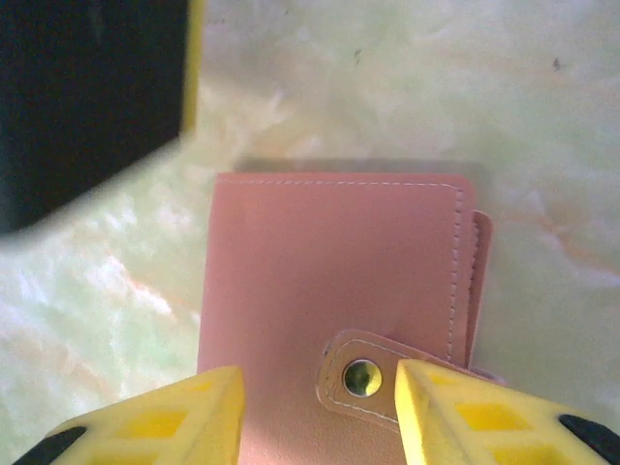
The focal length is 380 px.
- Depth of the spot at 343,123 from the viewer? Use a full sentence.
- From the viewpoint of this photo, the spot at 343,123 is 11.4 cm away.
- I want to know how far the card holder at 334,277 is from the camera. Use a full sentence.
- The card holder at 334,277 has a depth from the camera of 10.2 cm.
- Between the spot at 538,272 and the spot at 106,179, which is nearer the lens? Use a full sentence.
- Looking at the spot at 106,179 and the spot at 538,272, the camera sits closer to the spot at 106,179.
